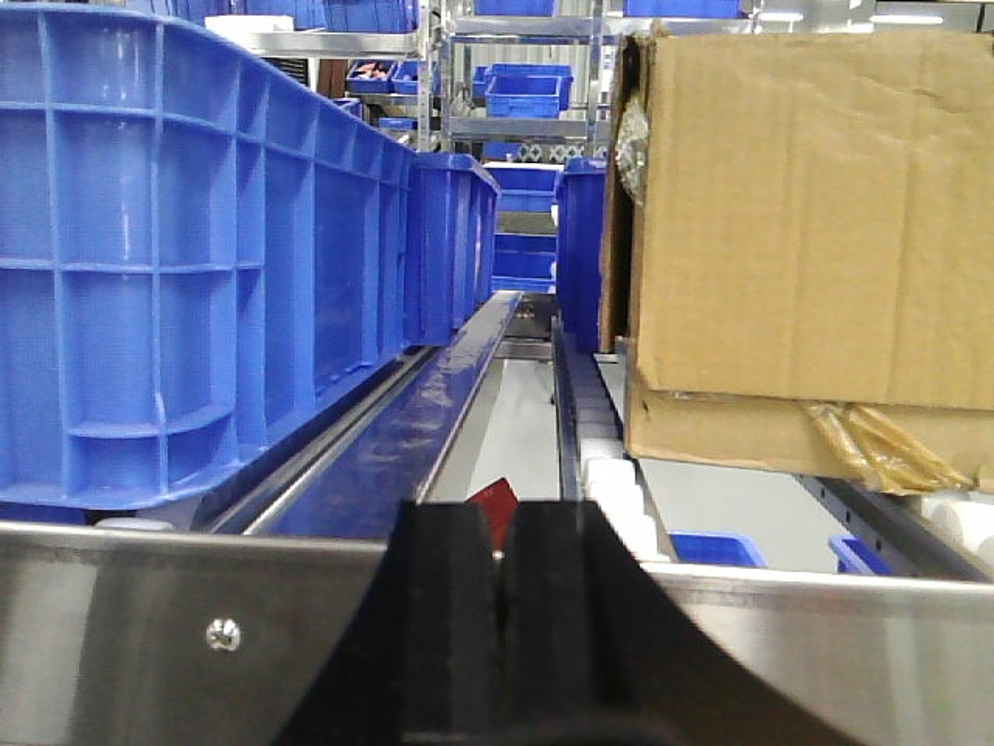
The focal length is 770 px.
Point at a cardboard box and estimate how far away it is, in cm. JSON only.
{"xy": [808, 218], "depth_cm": 33.5}
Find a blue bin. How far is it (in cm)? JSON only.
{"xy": [157, 233], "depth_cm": 25.8}
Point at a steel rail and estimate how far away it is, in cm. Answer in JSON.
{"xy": [157, 623], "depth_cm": 19.4}
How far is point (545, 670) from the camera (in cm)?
7.8
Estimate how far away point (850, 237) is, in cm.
33.2
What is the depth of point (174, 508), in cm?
27.2
